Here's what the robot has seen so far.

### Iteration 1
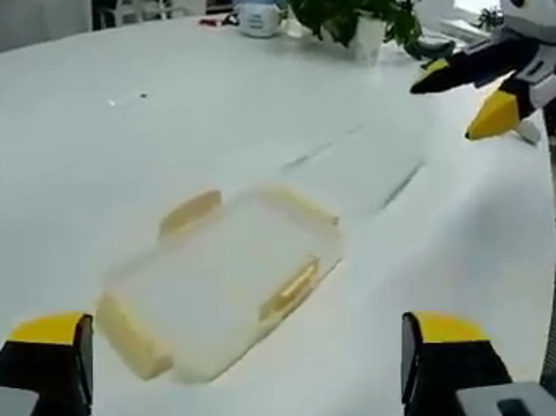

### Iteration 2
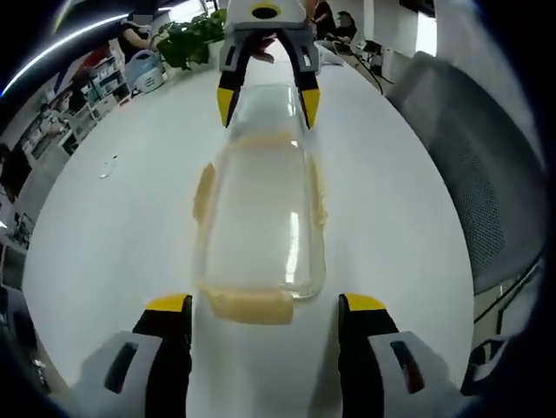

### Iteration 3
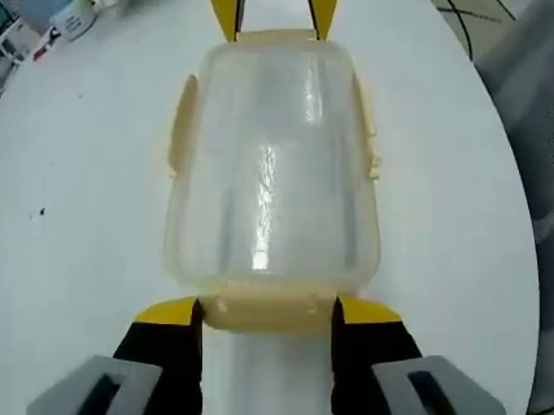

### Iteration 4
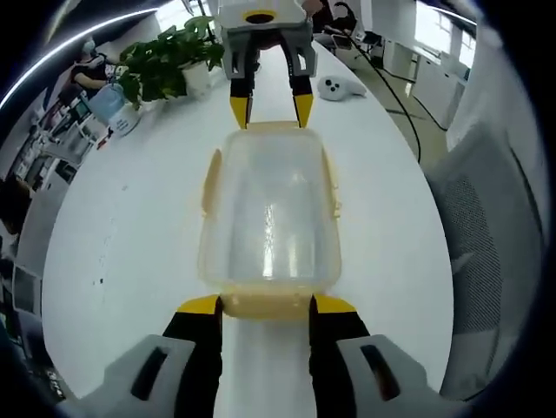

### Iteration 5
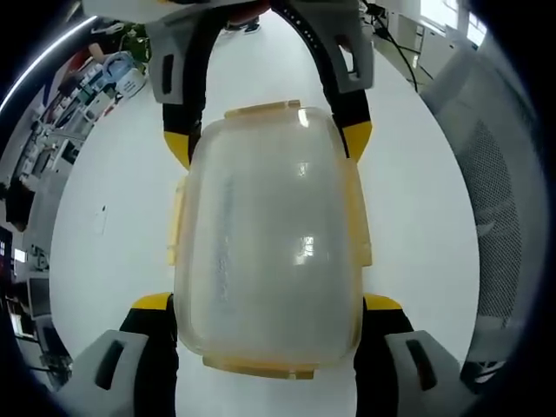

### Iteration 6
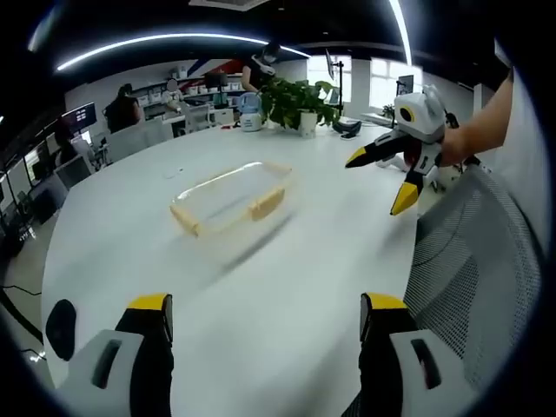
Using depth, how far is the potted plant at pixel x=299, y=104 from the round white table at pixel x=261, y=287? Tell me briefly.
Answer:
That's roughly 74.2 cm.
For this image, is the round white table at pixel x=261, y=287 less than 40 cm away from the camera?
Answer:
Yes
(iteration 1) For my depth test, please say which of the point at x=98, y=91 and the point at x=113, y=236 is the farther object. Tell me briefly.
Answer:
It would be the point at x=98, y=91.
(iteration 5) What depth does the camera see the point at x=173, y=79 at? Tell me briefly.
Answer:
7.4 cm, roughly.
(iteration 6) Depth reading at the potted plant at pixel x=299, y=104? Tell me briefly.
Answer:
It's about 69.3 cm away.
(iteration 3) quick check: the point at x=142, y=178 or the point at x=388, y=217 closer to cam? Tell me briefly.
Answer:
Should be the point at x=388, y=217.
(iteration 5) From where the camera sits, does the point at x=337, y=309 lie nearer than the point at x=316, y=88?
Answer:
Yes
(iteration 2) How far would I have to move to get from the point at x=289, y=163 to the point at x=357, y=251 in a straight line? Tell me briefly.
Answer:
Estimated: 11.9 cm.
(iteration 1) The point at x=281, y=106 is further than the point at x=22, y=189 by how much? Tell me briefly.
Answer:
21.7 cm behind.
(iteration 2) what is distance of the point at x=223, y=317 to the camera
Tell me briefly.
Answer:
I'd say 12.4 cm.
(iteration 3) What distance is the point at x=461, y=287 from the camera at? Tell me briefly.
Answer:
Looks like 18.7 cm.
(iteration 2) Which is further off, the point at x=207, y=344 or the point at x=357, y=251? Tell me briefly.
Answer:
The point at x=357, y=251 is the farther one.
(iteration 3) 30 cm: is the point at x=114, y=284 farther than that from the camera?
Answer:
No
